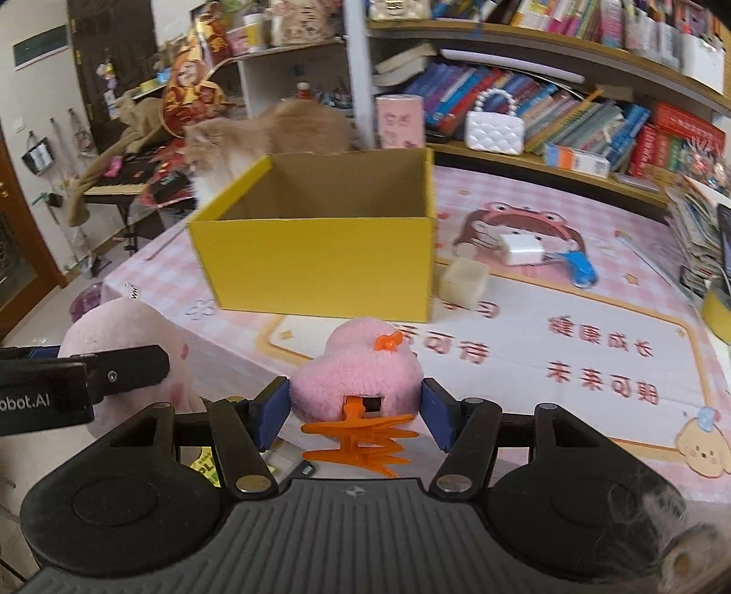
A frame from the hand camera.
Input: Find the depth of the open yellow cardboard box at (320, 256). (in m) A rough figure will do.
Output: 0.31 metres.
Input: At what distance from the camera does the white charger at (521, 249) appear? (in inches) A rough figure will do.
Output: 15 inches.
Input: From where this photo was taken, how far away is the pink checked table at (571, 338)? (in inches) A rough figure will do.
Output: 12 inches.
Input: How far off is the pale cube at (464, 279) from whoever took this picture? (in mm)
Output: 344 millimetres.
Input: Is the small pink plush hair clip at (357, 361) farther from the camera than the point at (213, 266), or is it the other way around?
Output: The point at (213, 266).
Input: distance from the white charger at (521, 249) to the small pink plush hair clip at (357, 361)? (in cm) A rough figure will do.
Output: 34 centimetres.
